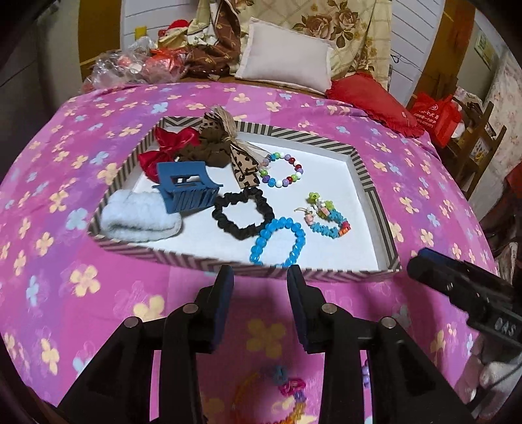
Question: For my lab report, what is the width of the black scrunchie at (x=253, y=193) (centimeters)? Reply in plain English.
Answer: Width-wise, the black scrunchie at (x=253, y=193) comes in at 5.9 centimeters.

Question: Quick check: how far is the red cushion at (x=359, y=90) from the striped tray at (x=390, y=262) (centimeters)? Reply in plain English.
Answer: The distance from the red cushion at (x=359, y=90) to the striped tray at (x=390, y=262) is 72.0 centimeters.

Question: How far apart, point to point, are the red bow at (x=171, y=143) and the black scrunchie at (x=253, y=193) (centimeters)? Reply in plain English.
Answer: The estimated distance from the black scrunchie at (x=253, y=193) to the red bow at (x=171, y=143) is 14.5 centimeters.

